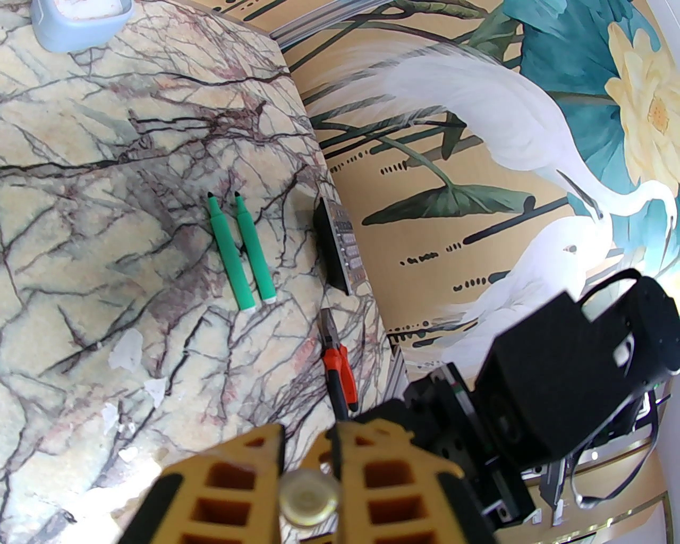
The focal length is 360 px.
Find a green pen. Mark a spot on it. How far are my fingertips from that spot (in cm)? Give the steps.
Where the fingertips would meet: at (289, 424), depth ≈ 9.2 cm
Green pen: at (248, 233), depth ≈ 36.5 cm
Ahead = object depth − fingertip depth = 36.5 − 9.2 = 27.3 cm
Right of the fingertips ≈ -5.6 cm
Down from the fingertips ≈ -7.4 cm
Straight-line distance = √(ahead² + right² + down²) = √(27.3² + (-5.6)² + (-7.4)²) = 28.8 cm
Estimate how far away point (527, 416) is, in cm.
6.8
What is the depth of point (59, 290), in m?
0.182
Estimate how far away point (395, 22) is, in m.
0.563
